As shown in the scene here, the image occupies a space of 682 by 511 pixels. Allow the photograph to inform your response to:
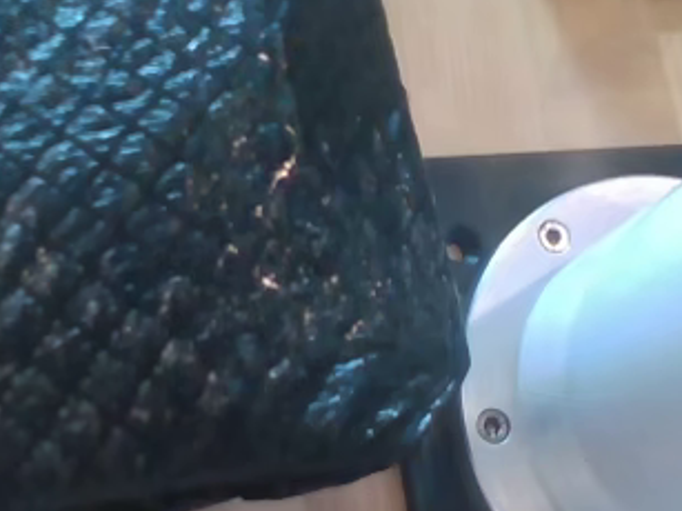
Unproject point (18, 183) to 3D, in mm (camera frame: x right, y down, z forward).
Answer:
(-53, -12, 224)

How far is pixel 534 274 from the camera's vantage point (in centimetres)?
34.4

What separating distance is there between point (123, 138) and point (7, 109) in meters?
0.020

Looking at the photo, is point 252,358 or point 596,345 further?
point 596,345

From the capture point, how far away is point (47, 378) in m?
0.217

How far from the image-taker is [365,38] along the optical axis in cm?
26.7

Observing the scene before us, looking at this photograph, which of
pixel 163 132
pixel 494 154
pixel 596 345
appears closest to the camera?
pixel 163 132

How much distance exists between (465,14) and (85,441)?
0.206 m

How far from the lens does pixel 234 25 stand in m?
0.251

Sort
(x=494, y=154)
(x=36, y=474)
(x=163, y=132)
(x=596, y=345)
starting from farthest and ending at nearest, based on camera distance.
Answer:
(x=494, y=154), (x=596, y=345), (x=163, y=132), (x=36, y=474)

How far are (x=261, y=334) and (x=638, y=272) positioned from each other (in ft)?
0.352

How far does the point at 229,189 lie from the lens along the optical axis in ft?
0.779

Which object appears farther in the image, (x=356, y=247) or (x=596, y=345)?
(x=596, y=345)

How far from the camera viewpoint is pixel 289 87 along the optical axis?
25.1 centimetres

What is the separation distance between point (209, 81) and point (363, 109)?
3.2 cm

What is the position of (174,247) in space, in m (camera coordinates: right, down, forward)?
(-0.028, -0.001, 0.230)

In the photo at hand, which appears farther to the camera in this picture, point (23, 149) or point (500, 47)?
point (500, 47)

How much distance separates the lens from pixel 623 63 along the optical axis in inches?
15.47

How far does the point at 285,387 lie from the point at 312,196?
36 millimetres

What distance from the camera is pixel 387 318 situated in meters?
0.243

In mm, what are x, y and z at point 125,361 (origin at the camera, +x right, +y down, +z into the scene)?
(-36, 17, 222)

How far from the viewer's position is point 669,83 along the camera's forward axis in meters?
0.395

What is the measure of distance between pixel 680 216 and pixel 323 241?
0.088 meters
